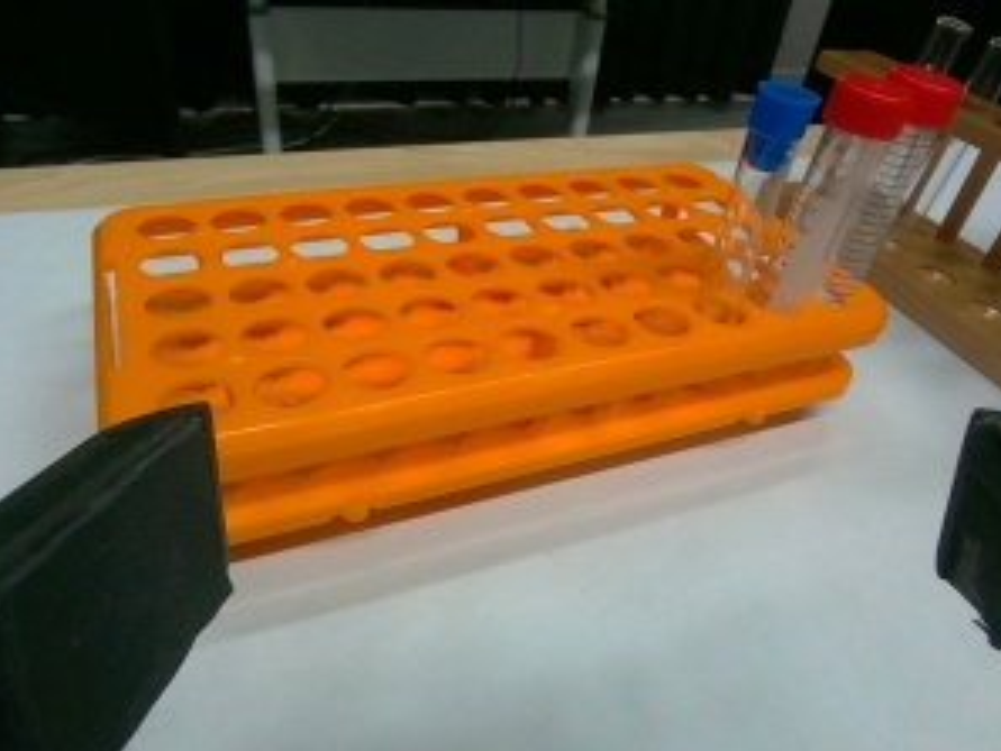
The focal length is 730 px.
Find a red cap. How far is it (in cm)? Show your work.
Pixel: (867, 109)
Endpoints: (831, 92), (903, 120)
Span in pixels = √((903 - 831)² + (120 - 92)²) = 77 px
Real span ≈ 2.0 cm
Depth = focal length × real span / span in pixels = 730 × 2.0 / 77 = 19.0 cm
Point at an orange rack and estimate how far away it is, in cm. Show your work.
Pixel: (439, 338)
Endpoints: (99, 383), (885, 312)
Span in pixels = √((885 - 99)² + (383 - 312)²) = 789 px
Real span ≈ 23.9 cm
Depth = focal length × real span / span in pixels = 730 × 23.9 / 789 = 22.1 cm
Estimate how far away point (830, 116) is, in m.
0.198
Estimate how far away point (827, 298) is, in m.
0.242
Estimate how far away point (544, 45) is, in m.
1.719
